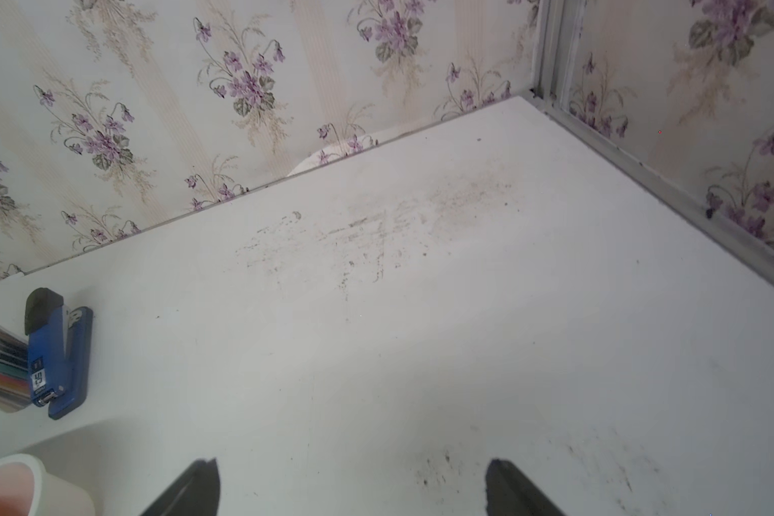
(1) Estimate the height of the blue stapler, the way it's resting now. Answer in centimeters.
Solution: ~5.7 cm
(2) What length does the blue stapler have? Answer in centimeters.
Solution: ~14.1 cm
